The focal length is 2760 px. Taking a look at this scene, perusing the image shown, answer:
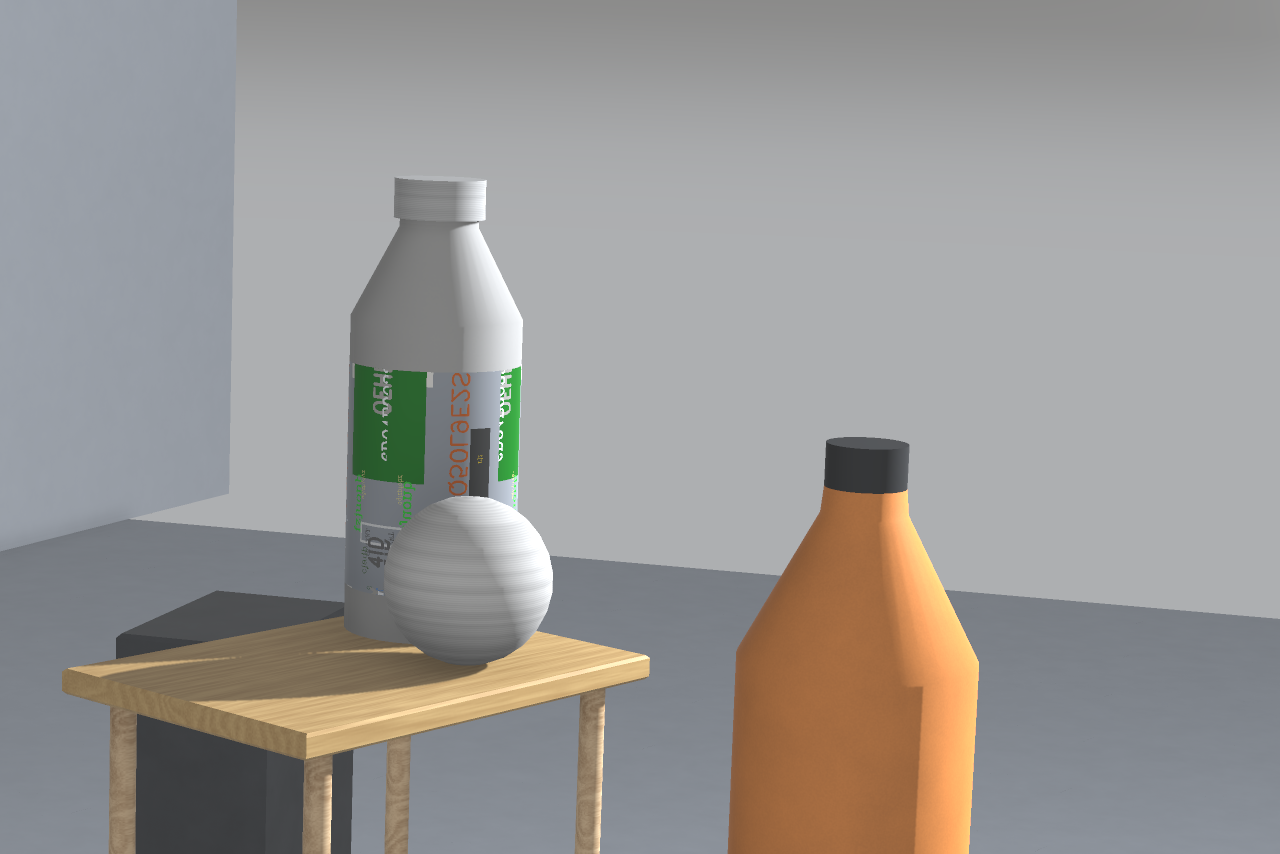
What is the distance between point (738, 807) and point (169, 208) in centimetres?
525.9

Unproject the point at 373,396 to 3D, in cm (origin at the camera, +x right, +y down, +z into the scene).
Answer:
(-8.6, -1.0, 89.2)

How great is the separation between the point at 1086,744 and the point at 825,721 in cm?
352.2

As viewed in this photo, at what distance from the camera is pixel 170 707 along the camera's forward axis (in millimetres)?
815

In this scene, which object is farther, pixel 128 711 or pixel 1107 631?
pixel 1107 631

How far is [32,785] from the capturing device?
3.94 m

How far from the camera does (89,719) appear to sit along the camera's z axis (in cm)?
432.5

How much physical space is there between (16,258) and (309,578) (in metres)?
0.90

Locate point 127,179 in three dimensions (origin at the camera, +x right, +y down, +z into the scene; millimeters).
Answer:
(-1104, -533, 5945)

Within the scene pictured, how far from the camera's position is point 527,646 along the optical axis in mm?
900

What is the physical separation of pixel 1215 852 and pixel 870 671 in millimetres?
3001

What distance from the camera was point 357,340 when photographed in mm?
897

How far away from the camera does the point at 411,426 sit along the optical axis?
34.93 inches

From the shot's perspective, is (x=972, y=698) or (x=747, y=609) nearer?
(x=972, y=698)

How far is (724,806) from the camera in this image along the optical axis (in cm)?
396.7

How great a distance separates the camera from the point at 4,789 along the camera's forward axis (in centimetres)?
391.8

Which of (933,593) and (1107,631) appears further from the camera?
(1107,631)
